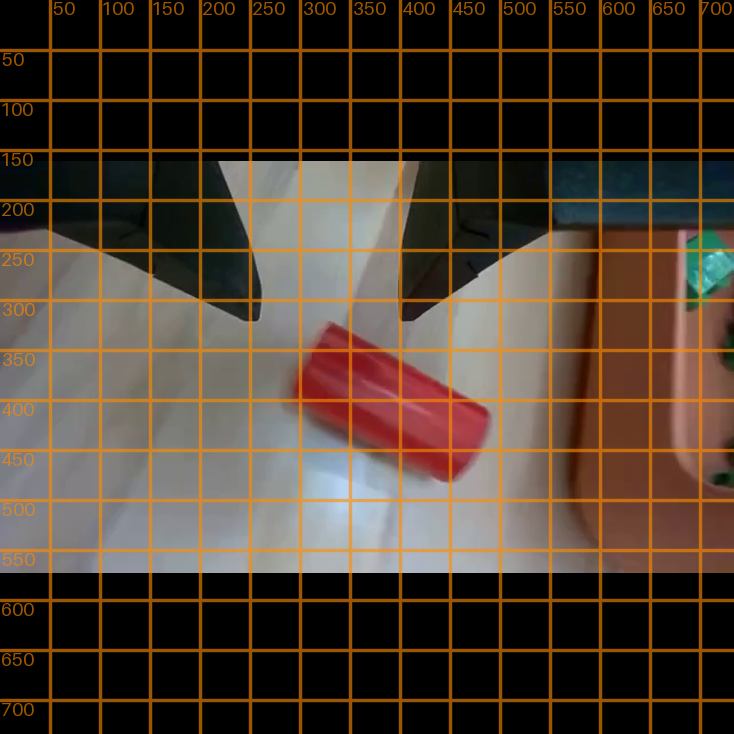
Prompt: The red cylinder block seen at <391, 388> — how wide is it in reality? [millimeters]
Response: 28 mm

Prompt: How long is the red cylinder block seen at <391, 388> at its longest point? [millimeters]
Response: 59 mm

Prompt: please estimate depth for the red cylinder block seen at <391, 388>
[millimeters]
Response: 112 mm

